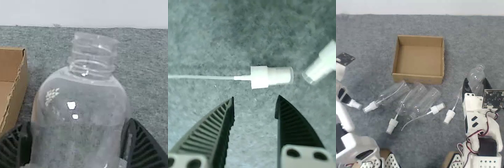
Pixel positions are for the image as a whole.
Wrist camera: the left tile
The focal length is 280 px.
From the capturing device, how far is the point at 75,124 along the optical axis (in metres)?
0.12

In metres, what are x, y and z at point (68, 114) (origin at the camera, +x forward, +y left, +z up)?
(0.119, 0.007, -0.013)

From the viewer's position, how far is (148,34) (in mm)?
481

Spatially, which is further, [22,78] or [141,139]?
[22,78]

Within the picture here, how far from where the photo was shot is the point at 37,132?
122 millimetres

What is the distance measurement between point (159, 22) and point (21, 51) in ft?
0.89

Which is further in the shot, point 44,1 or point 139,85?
point 44,1

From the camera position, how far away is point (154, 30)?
0.49 m

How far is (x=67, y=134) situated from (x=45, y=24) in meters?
0.40

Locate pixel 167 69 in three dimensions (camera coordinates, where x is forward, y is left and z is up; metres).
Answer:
(0.405, -0.122, 0.021)

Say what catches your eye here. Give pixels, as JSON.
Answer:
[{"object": "clear bottle", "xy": [82, 78]}]

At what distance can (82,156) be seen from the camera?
12.3cm

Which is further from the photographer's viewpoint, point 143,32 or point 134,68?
point 143,32

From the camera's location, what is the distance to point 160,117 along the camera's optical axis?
13.11 inches

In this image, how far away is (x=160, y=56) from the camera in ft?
1.41

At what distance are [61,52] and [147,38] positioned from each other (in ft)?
0.51

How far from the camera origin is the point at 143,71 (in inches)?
15.74
